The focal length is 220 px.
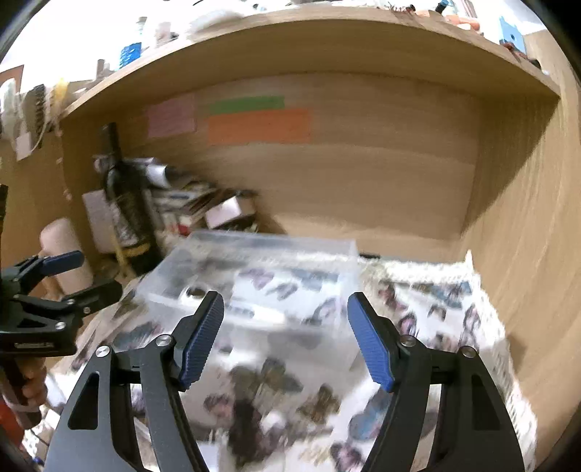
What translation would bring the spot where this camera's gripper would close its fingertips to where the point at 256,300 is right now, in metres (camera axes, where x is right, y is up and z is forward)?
(-0.041, -0.048, 0.184)

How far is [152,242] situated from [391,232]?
45.0 centimetres

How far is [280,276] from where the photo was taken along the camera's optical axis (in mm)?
357

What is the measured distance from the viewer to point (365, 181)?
1.200ft

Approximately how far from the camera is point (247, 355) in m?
0.23

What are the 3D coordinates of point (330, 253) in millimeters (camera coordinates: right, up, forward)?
(70, -18, 332)

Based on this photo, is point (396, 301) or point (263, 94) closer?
point (396, 301)

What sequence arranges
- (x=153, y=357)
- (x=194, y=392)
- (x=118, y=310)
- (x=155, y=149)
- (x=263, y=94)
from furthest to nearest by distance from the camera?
(x=155, y=149) → (x=263, y=94) → (x=118, y=310) → (x=194, y=392) → (x=153, y=357)

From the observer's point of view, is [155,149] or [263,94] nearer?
[263,94]

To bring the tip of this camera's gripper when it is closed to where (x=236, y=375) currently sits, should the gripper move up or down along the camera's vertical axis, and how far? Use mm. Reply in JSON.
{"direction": "down", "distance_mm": 109}

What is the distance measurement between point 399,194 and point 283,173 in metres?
0.21

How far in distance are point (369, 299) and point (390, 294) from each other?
1.47 inches

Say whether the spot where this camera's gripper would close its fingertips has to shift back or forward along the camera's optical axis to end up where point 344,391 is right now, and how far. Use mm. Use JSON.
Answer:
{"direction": "forward", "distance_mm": 58}

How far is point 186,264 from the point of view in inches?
14.72

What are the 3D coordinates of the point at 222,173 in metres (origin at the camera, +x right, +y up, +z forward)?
(-0.126, 0.136, 0.429)

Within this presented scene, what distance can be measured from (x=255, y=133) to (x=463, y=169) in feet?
1.27

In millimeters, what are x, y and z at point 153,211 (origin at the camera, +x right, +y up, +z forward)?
(-237, 54, 355)

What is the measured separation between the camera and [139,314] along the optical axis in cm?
27.2

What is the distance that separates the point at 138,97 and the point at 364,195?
18.42 inches

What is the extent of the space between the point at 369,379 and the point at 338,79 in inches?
16.63

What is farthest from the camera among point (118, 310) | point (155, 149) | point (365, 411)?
point (155, 149)

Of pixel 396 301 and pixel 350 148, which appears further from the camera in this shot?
pixel 350 148

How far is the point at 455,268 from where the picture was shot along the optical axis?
30.9cm

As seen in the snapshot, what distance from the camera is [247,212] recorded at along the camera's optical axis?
1.344ft

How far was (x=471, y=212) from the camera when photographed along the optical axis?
1.004ft

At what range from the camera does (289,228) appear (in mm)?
449

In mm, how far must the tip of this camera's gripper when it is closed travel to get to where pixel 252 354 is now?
144
